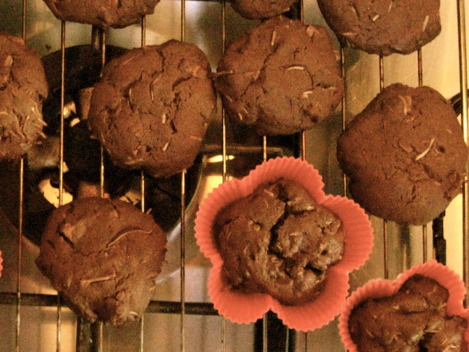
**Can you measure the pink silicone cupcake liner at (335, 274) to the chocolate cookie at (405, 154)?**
About 6.0 cm.

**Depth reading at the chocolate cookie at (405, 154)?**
About 27.4 cm.

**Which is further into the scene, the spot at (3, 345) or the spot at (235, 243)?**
The spot at (3, 345).

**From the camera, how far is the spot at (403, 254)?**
About 33.0 cm.

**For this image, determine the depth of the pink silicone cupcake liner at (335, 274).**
About 27.1 cm.

